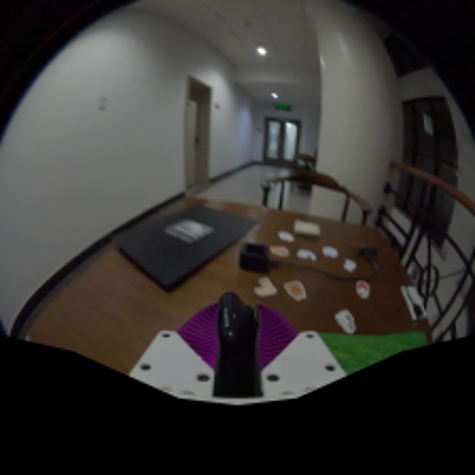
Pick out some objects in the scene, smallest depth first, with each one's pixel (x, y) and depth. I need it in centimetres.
white paper sticker: [346, 321], 22.2 cm
white paper sticker: [363, 289], 28.0 cm
white paper sticker: [266, 287], 29.2 cm
black box: [253, 257], 31.5 cm
black laptop: [168, 249], 34.6 cm
white paper sticker: [348, 264], 35.2 cm
white paper sticker: [304, 253], 38.4 cm
white paper sticker: [329, 251], 39.6 cm
white paper sticker: [285, 236], 44.5 cm
wooden chair: [310, 177], 111.5 cm

